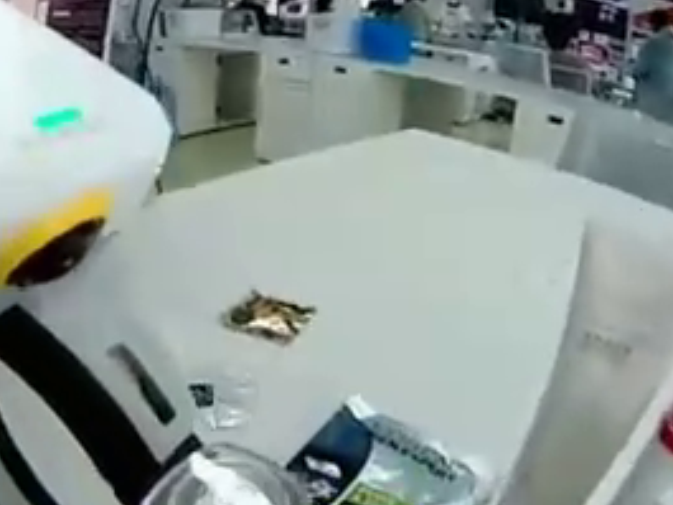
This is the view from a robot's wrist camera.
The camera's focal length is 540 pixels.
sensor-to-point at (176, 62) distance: 11.5 feet
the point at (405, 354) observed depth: 1.4 feet
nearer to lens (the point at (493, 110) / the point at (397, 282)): The point at (397, 282)
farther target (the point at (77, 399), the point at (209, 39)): The point at (209, 39)
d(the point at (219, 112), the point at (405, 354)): 12.3 feet
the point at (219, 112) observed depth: 12.7 feet
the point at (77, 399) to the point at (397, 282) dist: 1.4 feet
